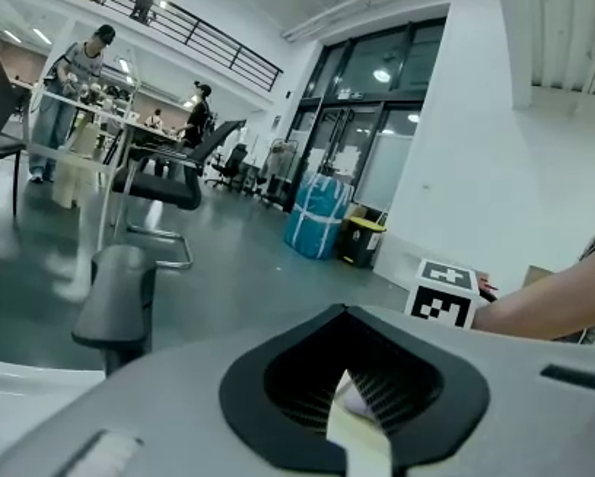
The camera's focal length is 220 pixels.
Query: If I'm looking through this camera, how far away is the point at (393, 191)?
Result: 302.3 centimetres
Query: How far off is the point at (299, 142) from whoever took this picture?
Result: 486.7 centimetres
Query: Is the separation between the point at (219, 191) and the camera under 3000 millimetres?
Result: no
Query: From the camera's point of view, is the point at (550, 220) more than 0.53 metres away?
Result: yes
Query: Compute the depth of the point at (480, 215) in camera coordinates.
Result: 181.1 centimetres
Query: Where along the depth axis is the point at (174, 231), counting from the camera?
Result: 194.7 centimetres
